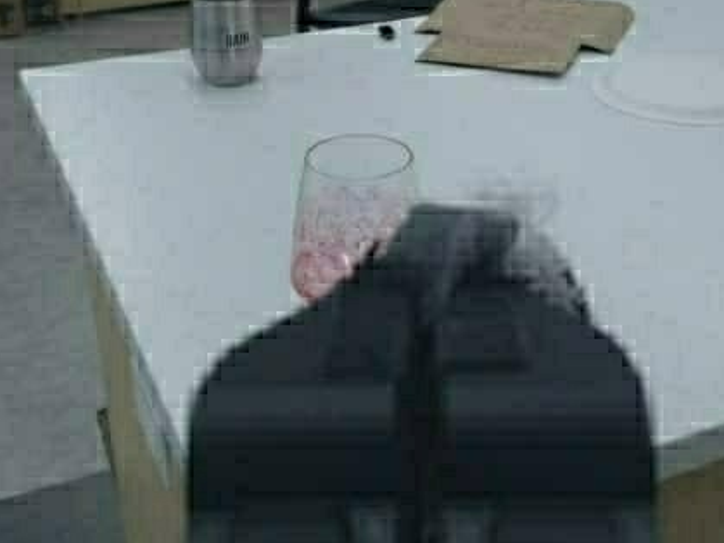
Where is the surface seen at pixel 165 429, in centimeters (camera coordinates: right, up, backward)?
(-14.0, -11.3, -82.3)

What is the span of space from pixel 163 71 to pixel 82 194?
32.4 cm

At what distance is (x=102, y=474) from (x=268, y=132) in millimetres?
1100

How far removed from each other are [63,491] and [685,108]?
4.429 feet

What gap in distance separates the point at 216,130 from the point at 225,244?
25.0 cm

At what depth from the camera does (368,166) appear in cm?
64.0

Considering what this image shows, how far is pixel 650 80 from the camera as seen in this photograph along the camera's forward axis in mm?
1263

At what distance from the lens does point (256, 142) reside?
1.16 m

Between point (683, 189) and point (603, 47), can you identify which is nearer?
point (683, 189)

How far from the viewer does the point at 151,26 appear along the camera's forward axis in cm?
429.1

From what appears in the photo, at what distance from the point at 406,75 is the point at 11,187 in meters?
2.09

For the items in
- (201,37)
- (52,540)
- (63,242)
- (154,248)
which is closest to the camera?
(154,248)

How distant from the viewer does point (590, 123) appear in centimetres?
116.5

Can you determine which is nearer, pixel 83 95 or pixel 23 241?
pixel 83 95

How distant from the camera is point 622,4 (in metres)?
1.49

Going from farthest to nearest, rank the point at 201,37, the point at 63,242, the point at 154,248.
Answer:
the point at 63,242, the point at 201,37, the point at 154,248

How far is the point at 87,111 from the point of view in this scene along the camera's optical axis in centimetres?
124.3

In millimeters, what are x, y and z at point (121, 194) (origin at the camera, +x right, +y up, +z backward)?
(-225, 73, -1065)

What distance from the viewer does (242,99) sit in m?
1.26

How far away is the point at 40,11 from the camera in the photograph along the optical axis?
13.950 ft

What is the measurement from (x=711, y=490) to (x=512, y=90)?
602 millimetres

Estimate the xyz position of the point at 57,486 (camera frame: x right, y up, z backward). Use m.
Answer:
(-0.536, -0.380, -2.060)

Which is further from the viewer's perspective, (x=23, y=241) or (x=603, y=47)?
(x=23, y=241)
